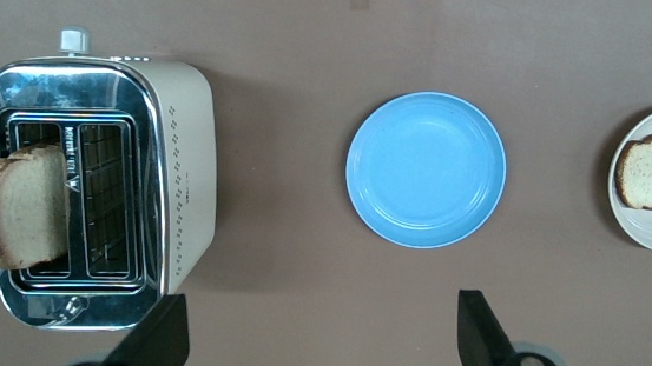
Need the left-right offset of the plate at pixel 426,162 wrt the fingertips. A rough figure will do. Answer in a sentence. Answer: It comes to 10 cm right.
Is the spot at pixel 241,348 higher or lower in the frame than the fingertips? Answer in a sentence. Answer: The spot at pixel 241,348 is lower in the frame.
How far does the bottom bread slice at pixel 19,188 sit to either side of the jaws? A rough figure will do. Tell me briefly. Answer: Looks like 26 cm left.
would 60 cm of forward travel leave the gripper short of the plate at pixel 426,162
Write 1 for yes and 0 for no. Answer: 0
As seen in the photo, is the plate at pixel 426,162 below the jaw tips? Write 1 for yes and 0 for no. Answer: 0.
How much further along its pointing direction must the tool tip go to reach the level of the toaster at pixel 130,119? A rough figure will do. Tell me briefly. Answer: About 23 cm.
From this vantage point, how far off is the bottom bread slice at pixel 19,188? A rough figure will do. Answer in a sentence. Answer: I'd estimate 37 cm.
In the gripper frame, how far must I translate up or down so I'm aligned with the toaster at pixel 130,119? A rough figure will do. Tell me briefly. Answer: Just 5 cm up.
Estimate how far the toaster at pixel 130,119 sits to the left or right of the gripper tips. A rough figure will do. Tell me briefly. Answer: Should be 18 cm left.
